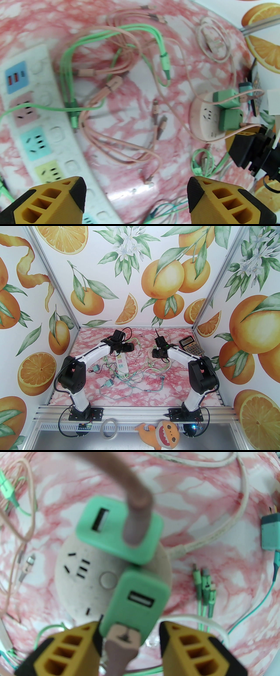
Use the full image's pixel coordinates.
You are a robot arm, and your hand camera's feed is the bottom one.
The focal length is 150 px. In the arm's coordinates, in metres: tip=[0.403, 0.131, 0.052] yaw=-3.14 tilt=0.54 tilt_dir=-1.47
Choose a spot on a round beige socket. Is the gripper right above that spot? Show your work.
Round beige socket: pixel (72, 583)
Going straight down, the gripper lands at: (134, 630)
Offset right in the image ≈ -0.053 m
Offset up in the image ≈ 0.030 m
Image right, in the arm's axes = (cos(yaw), sin(yaw)) = (cos(-3.14), sin(-3.14)) = (-1.000, -0.002)
Image up, in the arm's axes = (-sin(yaw), cos(yaw)) = (0.002, -1.000)
Move = offset right × image right + offset up × image up = -0.053 × (-1.000, -0.002) + 0.030 × (0.002, -1.000) = (0.053, -0.030) m
Goal = tip + move = (0.403, 0.131) + (0.053, -0.030) = (0.456, 0.101) m
Distance to move = √(0.053² + (-0.030)²) = 0.061 m
Lined up (within 0.02 m)? 0.061 ≥ 0.02, so no
